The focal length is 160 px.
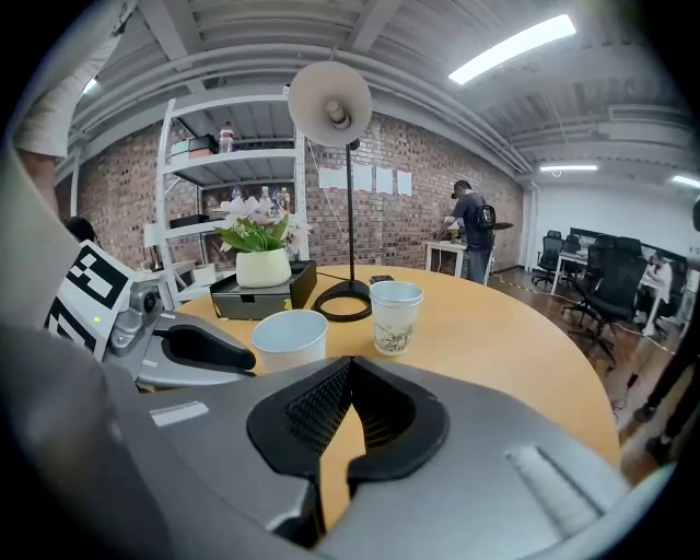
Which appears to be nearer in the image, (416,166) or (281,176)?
(281,176)

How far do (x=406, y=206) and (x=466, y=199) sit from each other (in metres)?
0.700

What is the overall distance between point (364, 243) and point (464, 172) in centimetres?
210.9

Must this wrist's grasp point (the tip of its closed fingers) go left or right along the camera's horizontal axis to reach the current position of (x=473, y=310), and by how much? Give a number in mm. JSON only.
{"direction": "right", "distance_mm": 296}

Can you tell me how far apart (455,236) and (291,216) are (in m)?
2.333

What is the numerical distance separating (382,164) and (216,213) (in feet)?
5.903

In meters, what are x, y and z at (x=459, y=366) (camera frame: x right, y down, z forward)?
(0.151, 0.127, 0.191)

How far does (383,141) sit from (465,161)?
1575 millimetres

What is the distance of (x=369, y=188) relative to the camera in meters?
1.666

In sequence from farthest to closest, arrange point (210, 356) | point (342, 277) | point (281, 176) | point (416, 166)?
point (416, 166), point (281, 176), point (342, 277), point (210, 356)

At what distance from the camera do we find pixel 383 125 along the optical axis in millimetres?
1509

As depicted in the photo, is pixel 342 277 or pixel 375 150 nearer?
pixel 342 277

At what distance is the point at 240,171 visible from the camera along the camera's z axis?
99.0 centimetres

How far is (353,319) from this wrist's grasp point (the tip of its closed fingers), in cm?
21.6

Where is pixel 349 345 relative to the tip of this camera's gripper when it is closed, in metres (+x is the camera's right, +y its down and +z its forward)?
(0.002, 0.057, 0.145)

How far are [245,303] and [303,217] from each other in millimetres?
791

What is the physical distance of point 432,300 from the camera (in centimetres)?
40.5

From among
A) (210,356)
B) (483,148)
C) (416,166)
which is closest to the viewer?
(210,356)

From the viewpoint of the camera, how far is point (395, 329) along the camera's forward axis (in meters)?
0.205

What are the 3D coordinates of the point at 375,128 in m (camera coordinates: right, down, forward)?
(0.267, -1.694, 1.495)

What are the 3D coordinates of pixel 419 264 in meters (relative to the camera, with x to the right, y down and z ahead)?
(0.921, -0.173, 2.159)

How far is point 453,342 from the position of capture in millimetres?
241

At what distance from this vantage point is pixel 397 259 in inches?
79.47

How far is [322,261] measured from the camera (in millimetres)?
1712

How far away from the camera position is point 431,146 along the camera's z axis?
177.1 centimetres

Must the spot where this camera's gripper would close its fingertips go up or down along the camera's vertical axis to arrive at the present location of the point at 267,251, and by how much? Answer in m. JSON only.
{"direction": "up", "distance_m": 0.110}

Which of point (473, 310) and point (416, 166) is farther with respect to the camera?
point (416, 166)
